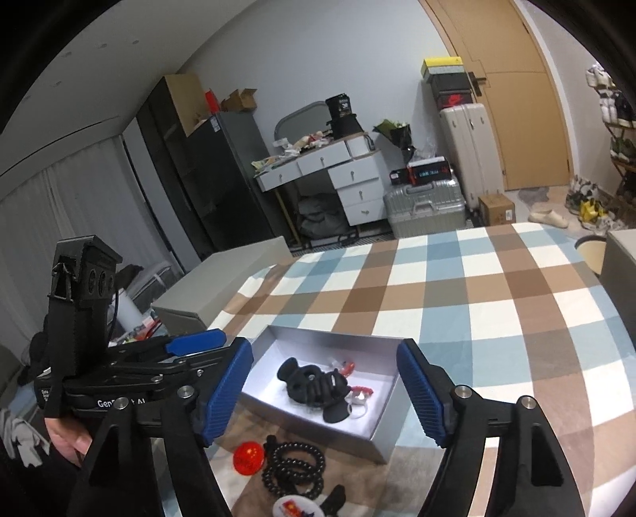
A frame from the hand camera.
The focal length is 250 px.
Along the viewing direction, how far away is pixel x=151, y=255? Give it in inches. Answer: ~104.7 in
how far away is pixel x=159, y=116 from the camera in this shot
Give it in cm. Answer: ~178.7 cm
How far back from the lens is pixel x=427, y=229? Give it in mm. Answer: ~1327 mm
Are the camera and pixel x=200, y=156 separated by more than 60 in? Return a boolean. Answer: true
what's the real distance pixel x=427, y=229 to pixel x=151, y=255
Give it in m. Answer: ~3.198 m
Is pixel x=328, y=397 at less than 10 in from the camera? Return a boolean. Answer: true
